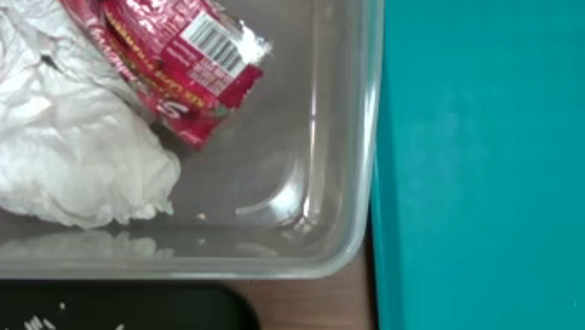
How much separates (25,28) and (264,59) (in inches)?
4.37

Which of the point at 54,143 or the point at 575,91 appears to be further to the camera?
the point at 575,91

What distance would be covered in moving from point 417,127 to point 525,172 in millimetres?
66

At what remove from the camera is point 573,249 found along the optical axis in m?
0.304

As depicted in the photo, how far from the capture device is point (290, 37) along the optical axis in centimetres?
30.1

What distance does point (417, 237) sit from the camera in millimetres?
300

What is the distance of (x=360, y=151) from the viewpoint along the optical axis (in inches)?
7.93

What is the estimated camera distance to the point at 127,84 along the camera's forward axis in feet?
0.870

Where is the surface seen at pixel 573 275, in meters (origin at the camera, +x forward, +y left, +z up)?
(0.303, -0.159, -0.062)

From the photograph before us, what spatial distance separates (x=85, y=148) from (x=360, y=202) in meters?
0.131

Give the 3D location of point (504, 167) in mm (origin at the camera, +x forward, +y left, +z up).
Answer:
(305, -117, -1)

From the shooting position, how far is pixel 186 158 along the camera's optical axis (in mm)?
293

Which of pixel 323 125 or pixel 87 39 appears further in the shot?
pixel 323 125

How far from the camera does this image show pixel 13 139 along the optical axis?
10.22 inches

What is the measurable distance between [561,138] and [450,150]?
6.5 cm

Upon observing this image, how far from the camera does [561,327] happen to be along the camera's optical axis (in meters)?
0.300

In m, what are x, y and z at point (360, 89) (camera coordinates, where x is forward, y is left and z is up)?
(0.203, -0.025, 0.027)

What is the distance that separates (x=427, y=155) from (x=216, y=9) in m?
0.132

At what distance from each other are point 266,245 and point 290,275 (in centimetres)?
9.1

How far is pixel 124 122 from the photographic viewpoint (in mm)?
261

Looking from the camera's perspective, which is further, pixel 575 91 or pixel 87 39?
pixel 575 91
